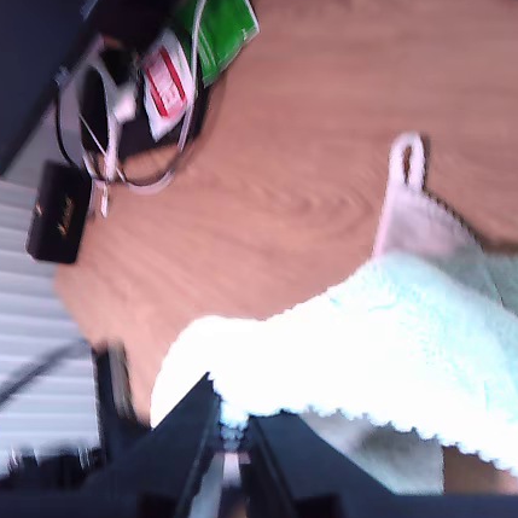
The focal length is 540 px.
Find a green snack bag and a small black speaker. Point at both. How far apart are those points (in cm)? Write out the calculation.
Green snack bag: at (228, 23), depth: about 55.2 cm
Small black speaker: at (62, 207), depth: about 86.3 cm
Gap across the image: about 29.9 cm
Depth gap = 86.3 - 55.2 = 31.1 cm
Straight-line distance = sqrt(gap across the image^2 + depth gap^2) = sqrt(29.9^2 + 31.1^2) = 43.1 cm
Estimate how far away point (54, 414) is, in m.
1.058
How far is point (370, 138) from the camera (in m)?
0.375
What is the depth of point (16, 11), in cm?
52.5
